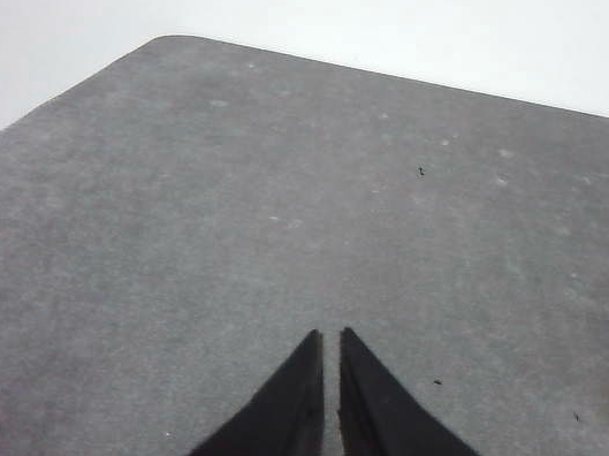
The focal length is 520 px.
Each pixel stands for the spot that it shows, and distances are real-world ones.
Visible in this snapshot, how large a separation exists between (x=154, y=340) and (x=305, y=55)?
1.739 ft

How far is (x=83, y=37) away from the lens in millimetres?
723

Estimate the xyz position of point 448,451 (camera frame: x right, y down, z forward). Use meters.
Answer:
(0.020, 0.032, 0.074)

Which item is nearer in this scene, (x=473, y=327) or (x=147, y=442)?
(x=147, y=442)

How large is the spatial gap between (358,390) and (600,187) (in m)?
0.510

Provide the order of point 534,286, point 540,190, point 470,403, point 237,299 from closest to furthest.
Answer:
point 470,403 < point 237,299 < point 534,286 < point 540,190

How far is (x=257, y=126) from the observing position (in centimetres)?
51.1

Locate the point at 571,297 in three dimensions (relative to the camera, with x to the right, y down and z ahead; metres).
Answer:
(0.184, 0.048, 0.354)

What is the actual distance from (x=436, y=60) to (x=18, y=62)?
576 millimetres

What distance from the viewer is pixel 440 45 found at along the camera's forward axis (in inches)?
26.38

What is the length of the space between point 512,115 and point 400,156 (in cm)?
23.9

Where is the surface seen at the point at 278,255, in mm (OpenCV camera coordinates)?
(-18, 18, 349)

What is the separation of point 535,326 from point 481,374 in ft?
0.212

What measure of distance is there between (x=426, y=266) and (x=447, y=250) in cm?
3.0

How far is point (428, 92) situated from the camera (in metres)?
0.677

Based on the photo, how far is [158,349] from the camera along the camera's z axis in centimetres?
27.1

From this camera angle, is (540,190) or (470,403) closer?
(470,403)

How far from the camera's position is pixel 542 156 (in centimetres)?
55.5

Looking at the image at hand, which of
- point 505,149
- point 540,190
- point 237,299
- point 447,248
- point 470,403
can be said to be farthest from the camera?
point 505,149

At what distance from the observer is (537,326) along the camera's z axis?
1.068 ft

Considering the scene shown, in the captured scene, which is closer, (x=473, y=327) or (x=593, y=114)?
(x=473, y=327)

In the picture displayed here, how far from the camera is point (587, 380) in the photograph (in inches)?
11.53

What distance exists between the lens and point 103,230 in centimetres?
34.5
